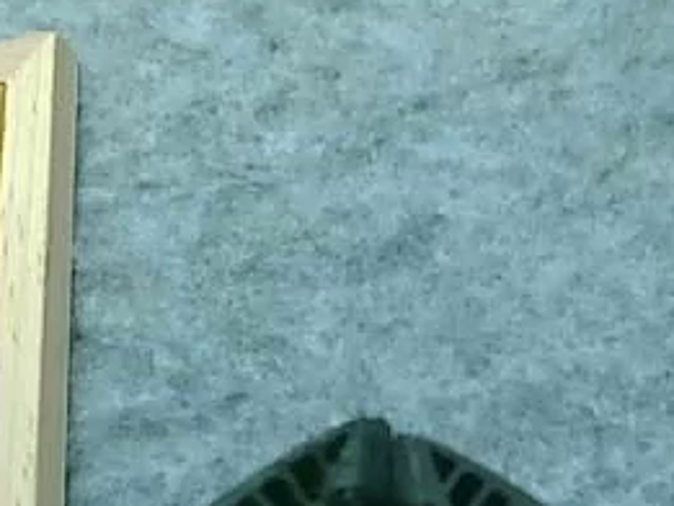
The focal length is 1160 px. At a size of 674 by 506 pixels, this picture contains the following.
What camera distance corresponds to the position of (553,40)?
193mm

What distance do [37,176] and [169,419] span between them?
49 millimetres

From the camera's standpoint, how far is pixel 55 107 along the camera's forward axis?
210mm

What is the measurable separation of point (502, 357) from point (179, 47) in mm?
88

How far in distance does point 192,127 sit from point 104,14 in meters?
0.034

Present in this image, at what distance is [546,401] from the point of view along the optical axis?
0.167m

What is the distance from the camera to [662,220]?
0.173m

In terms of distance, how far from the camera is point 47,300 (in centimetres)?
19.5

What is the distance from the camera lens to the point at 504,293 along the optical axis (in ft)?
0.578

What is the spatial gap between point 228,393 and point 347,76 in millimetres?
59

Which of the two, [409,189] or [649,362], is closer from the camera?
[649,362]

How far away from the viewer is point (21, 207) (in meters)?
0.201

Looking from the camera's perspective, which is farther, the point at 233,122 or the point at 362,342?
the point at 233,122

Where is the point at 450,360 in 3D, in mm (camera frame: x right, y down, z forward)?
(17, 16, 175)

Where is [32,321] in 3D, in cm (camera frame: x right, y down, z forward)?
(-4.8, 1.1, 19.2)

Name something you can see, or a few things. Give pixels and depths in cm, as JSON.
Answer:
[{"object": "square wooden tray", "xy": [37, 287], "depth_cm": 19.4}]

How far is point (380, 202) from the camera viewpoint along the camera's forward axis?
0.624 ft

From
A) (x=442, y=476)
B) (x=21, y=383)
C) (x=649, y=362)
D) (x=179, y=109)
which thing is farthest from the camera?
(x=179, y=109)
